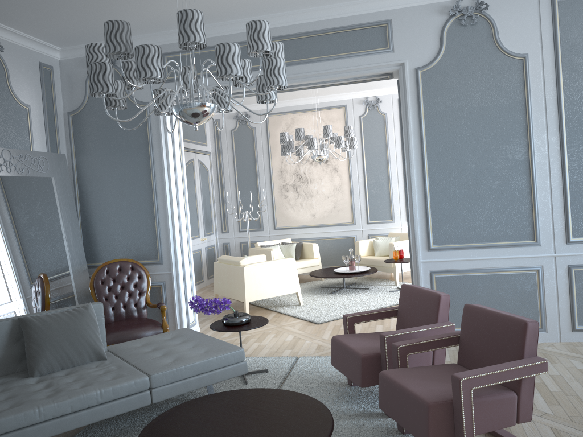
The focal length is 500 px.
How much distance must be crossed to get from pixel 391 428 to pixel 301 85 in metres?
2.75

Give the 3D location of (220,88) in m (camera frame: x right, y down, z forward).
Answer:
(-0.41, -0.71, 2.94)

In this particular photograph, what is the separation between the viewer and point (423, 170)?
3.97m

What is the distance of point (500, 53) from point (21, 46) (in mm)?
3828

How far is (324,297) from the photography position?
19.9 feet

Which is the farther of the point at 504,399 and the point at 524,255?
the point at 524,255

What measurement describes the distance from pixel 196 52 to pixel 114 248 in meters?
1.90

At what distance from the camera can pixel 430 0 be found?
12.8 ft

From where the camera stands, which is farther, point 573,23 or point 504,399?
point 573,23

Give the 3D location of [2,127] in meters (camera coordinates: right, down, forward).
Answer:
(-2.24, -0.64, 3.91)

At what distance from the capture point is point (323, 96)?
303 inches

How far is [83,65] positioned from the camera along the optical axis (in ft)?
15.0

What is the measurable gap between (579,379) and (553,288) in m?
0.87

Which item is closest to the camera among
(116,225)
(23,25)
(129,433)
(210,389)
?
(129,433)

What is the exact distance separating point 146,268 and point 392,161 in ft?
14.2

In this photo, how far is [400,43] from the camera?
13.0ft

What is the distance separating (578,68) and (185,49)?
9.84 feet

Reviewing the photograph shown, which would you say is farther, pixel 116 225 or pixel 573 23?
pixel 116 225

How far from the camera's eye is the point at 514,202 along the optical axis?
12.6ft

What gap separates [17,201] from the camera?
390cm

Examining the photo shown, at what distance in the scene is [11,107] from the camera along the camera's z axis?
13.2 feet

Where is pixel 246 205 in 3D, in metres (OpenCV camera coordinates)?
(-0.72, -0.07, 8.11)

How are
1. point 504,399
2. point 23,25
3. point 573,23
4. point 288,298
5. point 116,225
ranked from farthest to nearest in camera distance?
point 288,298
point 116,225
point 23,25
point 573,23
point 504,399
